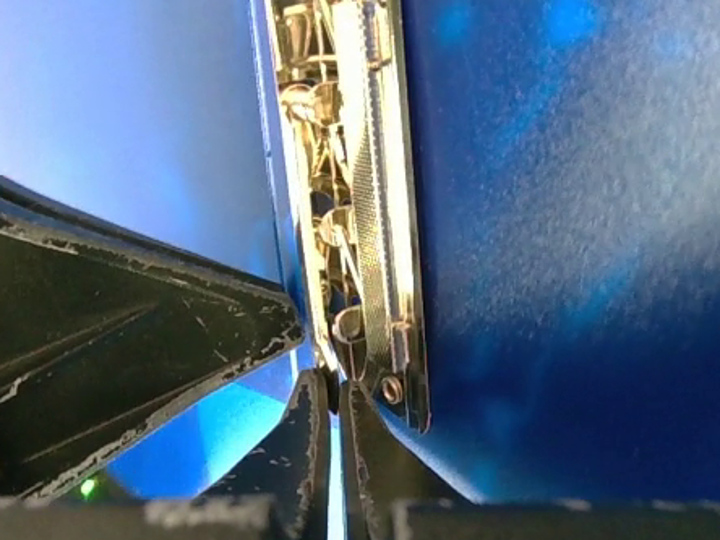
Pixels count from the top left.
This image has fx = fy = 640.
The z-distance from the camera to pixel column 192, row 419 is 22.8 centimetres.
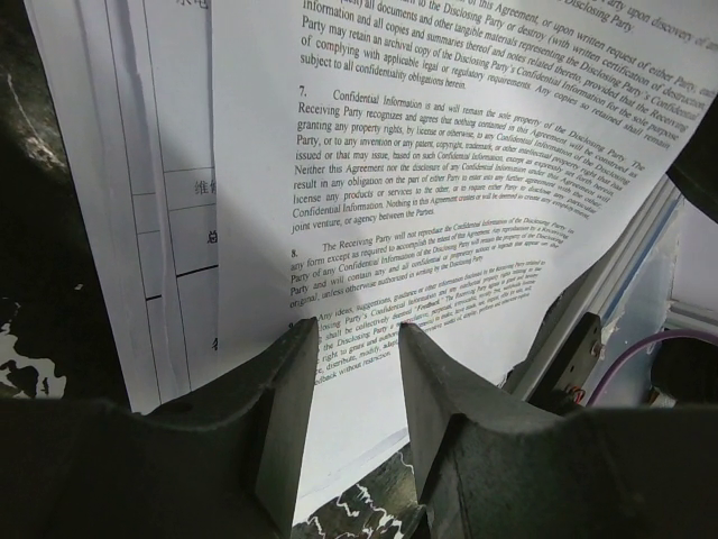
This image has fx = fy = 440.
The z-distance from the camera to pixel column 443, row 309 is 20.3 centimetres.
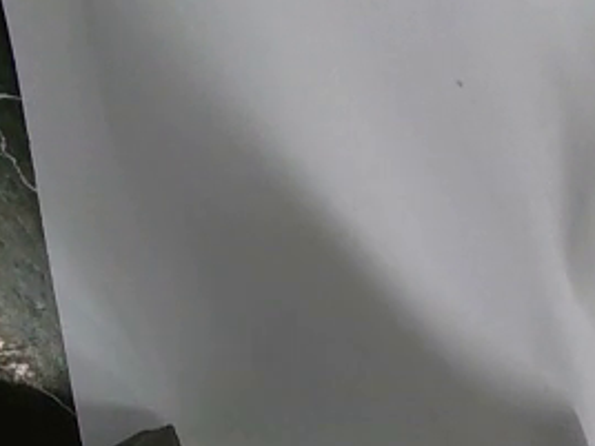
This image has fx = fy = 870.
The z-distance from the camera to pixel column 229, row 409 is 15.8 centimetres.
